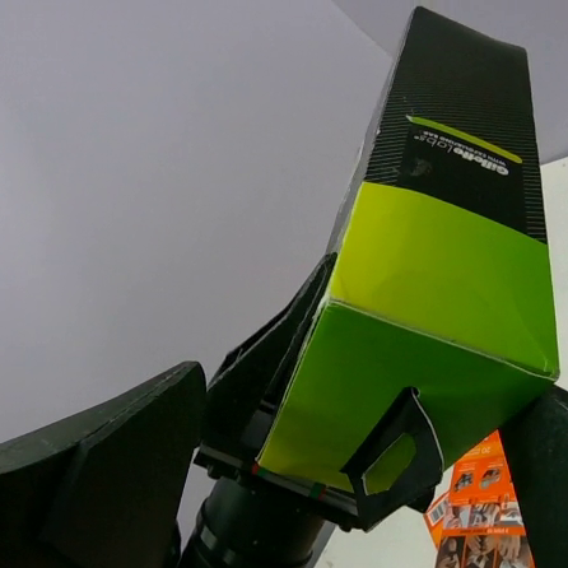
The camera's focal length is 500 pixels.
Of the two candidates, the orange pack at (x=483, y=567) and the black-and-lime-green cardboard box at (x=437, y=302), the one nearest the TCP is the black-and-lime-green cardboard box.
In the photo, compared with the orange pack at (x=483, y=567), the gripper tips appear higher.
